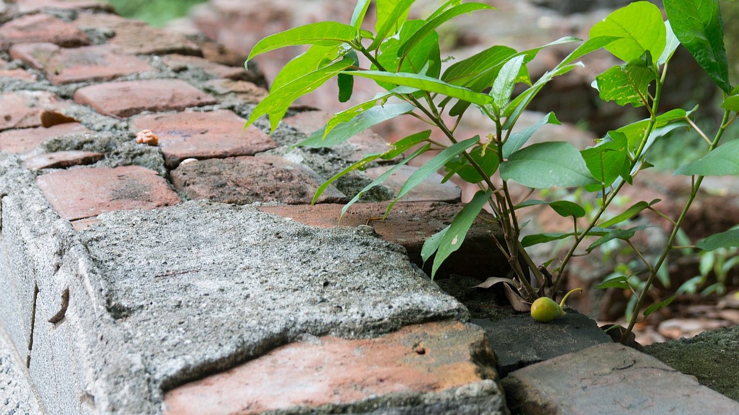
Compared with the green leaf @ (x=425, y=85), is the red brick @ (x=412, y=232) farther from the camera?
Yes.

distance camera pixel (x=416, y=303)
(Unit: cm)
Around 81.6 centimeters.

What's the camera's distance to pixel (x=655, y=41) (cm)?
That's 82.0 centimeters.

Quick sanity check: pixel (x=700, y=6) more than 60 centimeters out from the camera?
Yes.

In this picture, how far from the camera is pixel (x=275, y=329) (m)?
Roughly 0.776 meters.

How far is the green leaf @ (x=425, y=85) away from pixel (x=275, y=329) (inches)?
They're about 7.7 inches apart.

